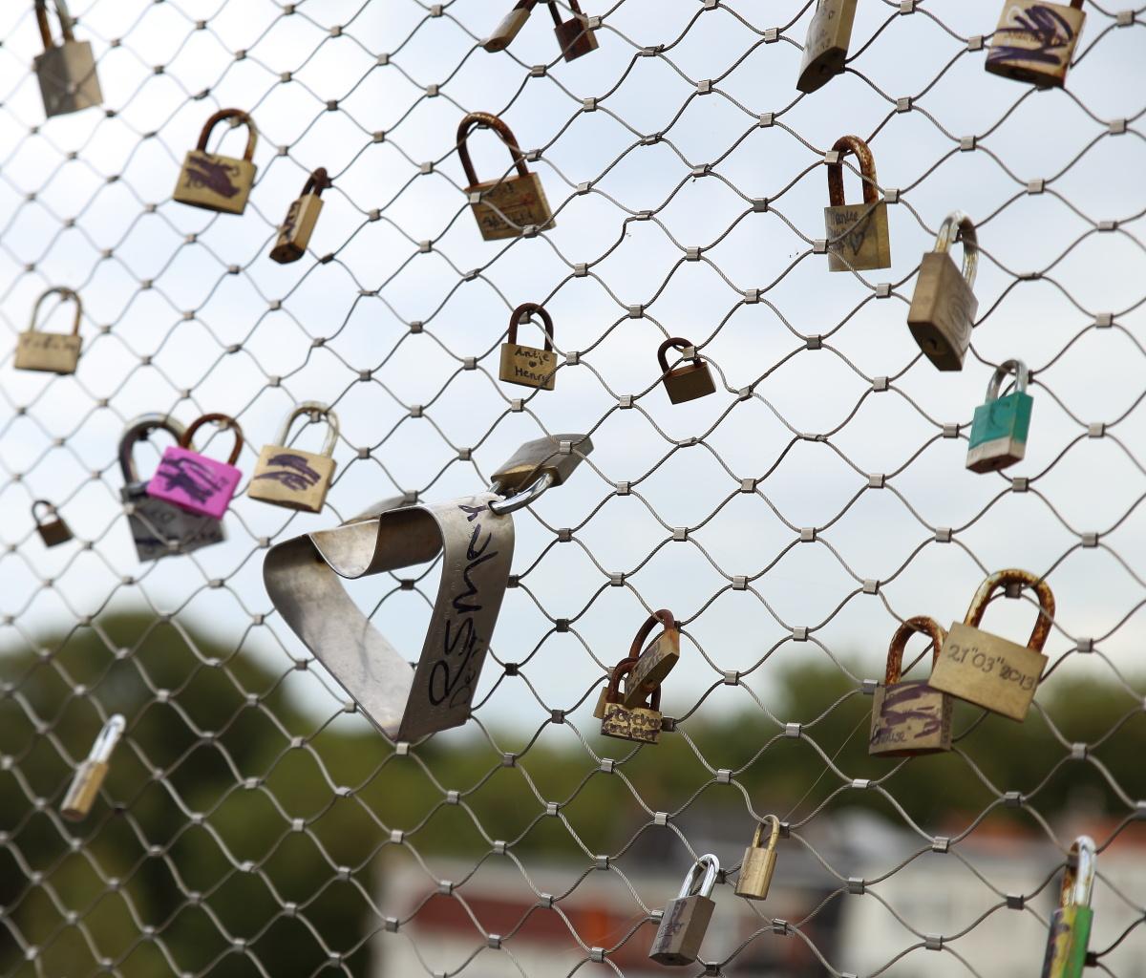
(1) Depth to the pink padlock near (x=199, y=474), please. (in cm) Digits only.
Solution: 119.6
(2) Estimate the distance between the camera and the padlock near (x=946, y=296). (in cm) Digits only.
Solution: 88.6
(3) Can u tell how long the teal padlock near (x=1001, y=422) is
(in cm) Digits only.
Solution: 4.7
(4) Measure the straight-line distance from the gold padlock near (x=995, y=655) to the pink padlock near (x=199, y=474). (in cm) Digits only.
Solution: 49.7
